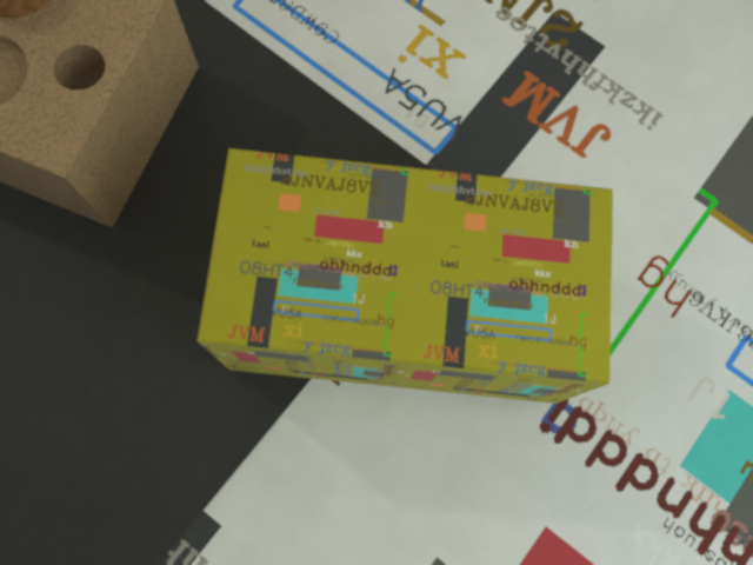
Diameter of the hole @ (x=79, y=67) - 2.0 cm
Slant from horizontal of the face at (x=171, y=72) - 90 deg
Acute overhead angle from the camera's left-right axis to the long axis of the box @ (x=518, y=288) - 6 deg
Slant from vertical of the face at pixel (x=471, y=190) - 90 deg
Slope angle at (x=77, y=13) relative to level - 0 deg
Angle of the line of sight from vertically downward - 15 deg
